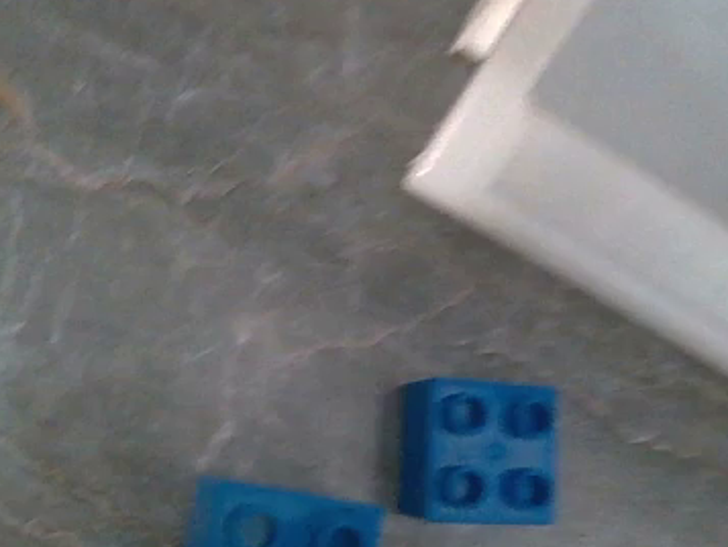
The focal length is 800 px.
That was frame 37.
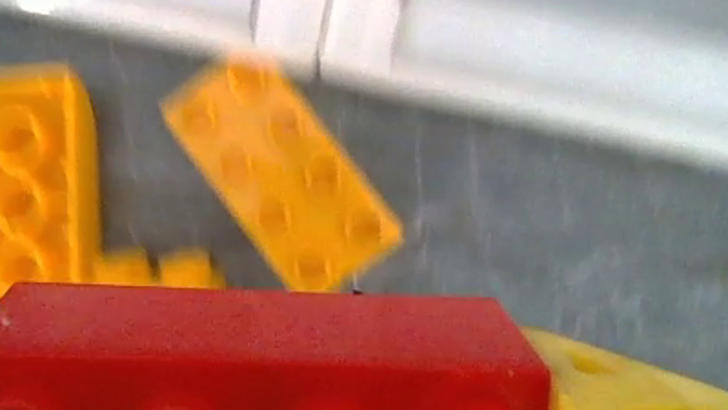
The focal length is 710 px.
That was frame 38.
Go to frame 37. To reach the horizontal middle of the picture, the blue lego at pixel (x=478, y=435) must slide left.
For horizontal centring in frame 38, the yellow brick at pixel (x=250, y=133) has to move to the right.
